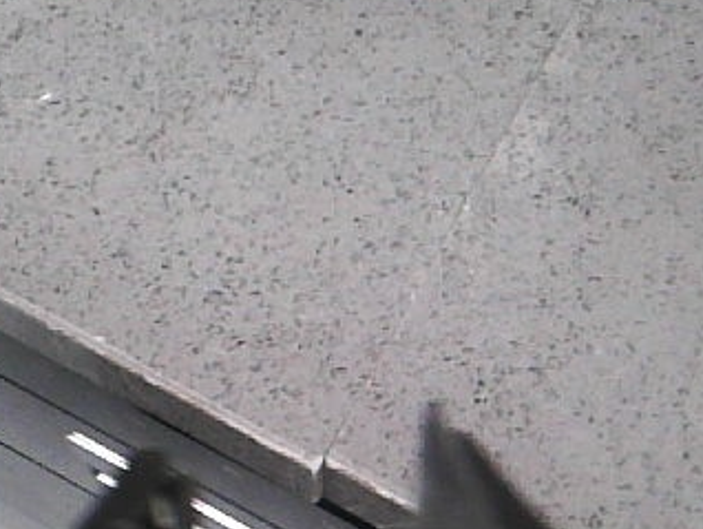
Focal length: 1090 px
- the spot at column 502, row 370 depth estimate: 32.4 cm
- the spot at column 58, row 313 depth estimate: 32.6 cm
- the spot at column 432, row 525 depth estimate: 10.3 cm
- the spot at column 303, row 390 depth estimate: 31.9 cm
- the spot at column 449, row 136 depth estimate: 35.9 cm
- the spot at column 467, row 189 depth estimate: 35.0 cm
